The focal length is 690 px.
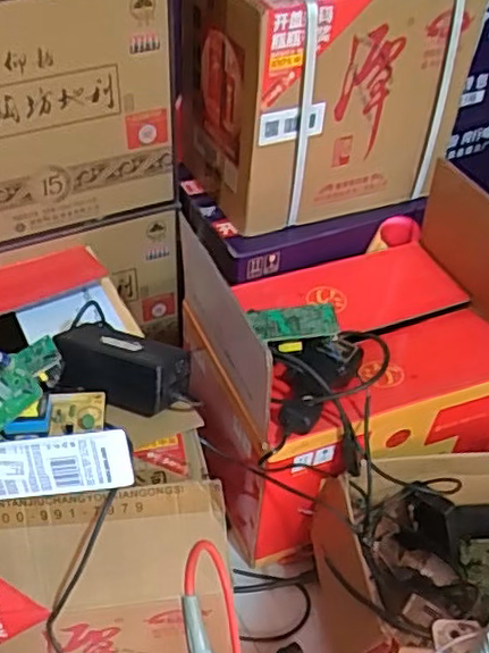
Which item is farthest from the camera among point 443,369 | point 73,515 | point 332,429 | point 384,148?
point 384,148

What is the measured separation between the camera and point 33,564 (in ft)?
1.986

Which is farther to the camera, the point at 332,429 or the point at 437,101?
the point at 437,101

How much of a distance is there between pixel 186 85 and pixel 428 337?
1.607ft

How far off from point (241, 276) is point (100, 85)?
0.305 m

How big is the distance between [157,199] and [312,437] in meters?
0.468

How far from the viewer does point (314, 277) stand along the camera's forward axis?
1.016 metres

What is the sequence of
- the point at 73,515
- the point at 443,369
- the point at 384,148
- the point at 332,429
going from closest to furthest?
the point at 73,515 < the point at 332,429 < the point at 443,369 < the point at 384,148

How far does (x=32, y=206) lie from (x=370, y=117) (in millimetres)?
468

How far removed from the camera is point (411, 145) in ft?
3.332

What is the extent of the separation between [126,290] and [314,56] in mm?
463

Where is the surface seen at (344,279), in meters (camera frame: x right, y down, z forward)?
(0.141, -0.062, 1.024)

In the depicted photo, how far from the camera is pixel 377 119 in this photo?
0.973m

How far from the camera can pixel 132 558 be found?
24.66 inches

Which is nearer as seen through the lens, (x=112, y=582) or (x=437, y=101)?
(x=112, y=582)

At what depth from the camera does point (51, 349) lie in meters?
0.739

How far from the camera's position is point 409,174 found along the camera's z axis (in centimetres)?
104.2

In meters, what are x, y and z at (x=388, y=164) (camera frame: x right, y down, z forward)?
(0.196, -0.219, 1.024)

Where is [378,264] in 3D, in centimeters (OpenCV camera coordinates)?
(19.2, -8.6, 104.9)

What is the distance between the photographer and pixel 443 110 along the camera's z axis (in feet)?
3.362

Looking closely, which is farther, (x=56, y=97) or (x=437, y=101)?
(x=437, y=101)

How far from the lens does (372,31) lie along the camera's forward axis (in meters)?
0.883

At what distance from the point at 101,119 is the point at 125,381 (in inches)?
15.68
